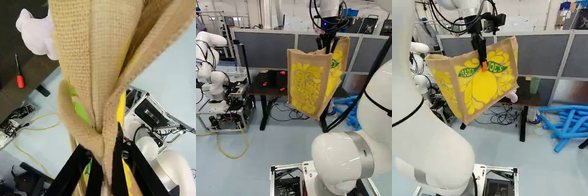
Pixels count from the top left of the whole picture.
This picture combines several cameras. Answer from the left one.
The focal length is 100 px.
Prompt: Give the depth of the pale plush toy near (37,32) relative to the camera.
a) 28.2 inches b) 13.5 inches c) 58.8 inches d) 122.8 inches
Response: b)

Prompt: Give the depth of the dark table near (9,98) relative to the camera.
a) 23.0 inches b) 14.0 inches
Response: a)

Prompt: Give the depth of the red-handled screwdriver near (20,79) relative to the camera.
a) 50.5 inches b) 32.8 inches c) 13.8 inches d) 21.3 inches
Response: d)

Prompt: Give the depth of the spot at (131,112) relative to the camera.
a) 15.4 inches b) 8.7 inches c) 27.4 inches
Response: c)

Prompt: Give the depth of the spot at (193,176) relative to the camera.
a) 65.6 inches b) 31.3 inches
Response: a)

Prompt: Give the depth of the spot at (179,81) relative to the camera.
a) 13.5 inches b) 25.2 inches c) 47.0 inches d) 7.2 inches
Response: c)

